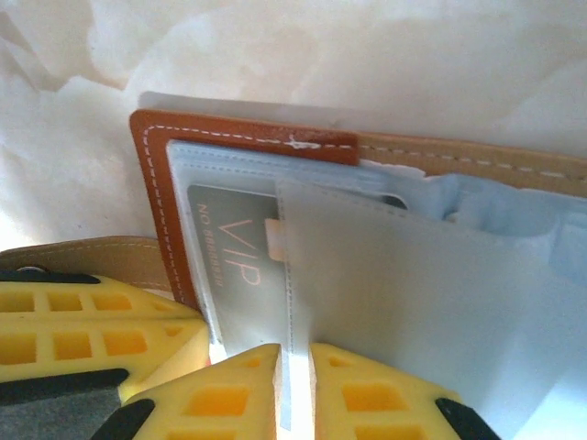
How far away does the spot at pixel (277, 236) sit from the point where this was shot? Use mm. Format: JSON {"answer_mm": 84}
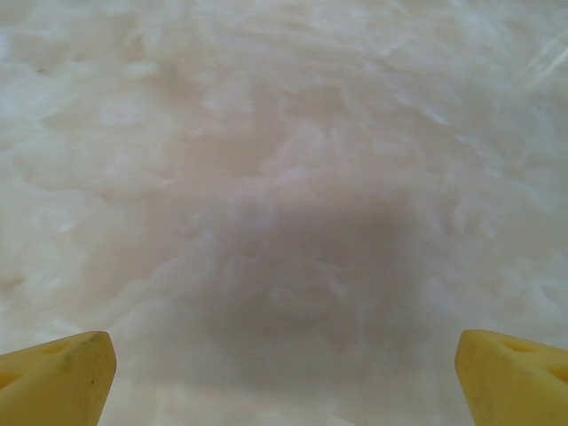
How far away does the spot at pixel (263, 71) sit from the point where this was shot? Use mm. Format: JSON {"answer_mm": 209}
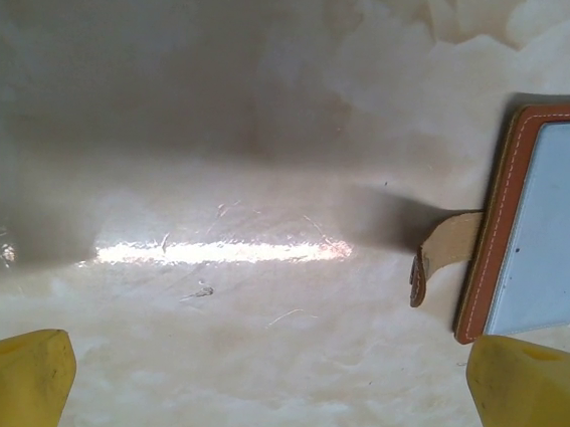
How far away does the spot at pixel (223, 130) sit from the point where this was shot? Use mm. Format: JSON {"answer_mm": 113}
